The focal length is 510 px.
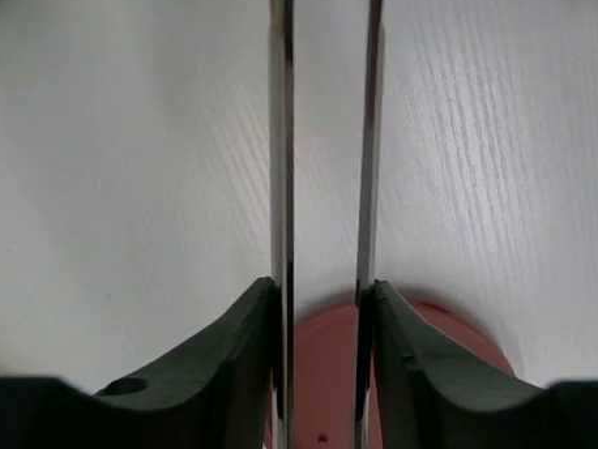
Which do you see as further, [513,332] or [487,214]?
[513,332]

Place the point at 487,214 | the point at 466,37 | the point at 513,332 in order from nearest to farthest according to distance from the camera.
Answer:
the point at 466,37 < the point at 487,214 < the point at 513,332

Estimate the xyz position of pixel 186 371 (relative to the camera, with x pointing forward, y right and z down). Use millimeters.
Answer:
(82, -18, 23)

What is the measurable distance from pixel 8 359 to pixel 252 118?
20.7 centimetres

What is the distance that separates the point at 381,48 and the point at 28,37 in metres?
0.159

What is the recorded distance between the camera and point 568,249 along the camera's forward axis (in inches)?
9.47

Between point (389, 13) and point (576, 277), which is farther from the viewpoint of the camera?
point (576, 277)

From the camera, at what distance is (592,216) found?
9.17 inches

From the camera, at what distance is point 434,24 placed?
0.697ft

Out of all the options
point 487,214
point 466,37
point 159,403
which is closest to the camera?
point 159,403

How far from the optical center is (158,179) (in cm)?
25.3

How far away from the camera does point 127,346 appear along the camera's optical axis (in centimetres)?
29.2

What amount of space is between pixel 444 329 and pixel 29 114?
0.227 m

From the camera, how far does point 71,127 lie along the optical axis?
24.9 centimetres

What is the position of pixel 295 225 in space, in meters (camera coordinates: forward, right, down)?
(0.253, -0.001, 0.000)

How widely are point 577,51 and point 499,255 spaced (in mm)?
99

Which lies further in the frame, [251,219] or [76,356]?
[76,356]

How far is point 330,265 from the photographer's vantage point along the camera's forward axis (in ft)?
0.849

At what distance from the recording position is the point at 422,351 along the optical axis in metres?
0.090

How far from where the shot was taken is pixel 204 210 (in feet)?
0.841

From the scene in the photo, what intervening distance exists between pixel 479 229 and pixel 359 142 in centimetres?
7.2

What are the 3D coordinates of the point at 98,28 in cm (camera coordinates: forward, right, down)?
(23.1, -8.9, -8.7)

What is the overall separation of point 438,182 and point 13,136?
8.09 inches
